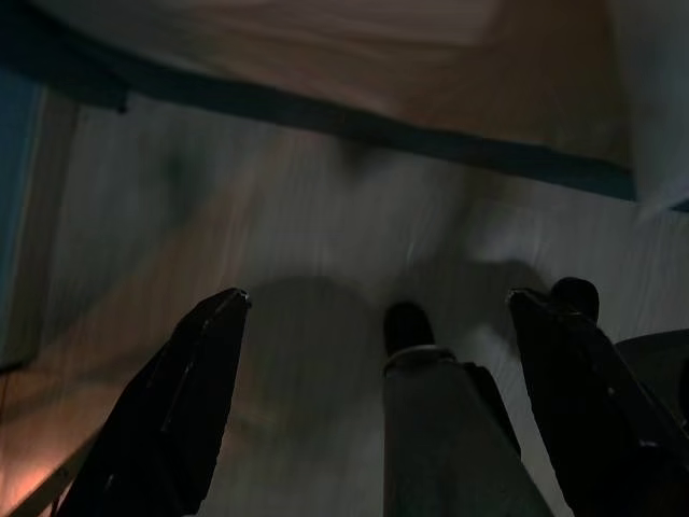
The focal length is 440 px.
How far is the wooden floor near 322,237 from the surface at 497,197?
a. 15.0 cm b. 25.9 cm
b.
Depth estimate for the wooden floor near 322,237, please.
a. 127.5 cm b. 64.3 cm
b.
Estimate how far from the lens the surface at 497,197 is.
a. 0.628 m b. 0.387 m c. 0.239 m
a.
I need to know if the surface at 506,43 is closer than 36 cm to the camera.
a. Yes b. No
a.
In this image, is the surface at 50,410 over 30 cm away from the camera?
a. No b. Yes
b.
